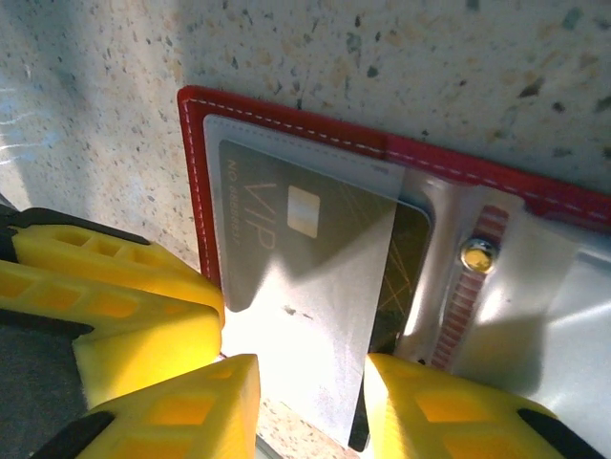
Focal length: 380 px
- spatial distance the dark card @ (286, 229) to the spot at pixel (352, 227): 0.020m
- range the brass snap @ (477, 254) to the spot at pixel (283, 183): 0.045m
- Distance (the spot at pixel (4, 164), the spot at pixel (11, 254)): 0.242m
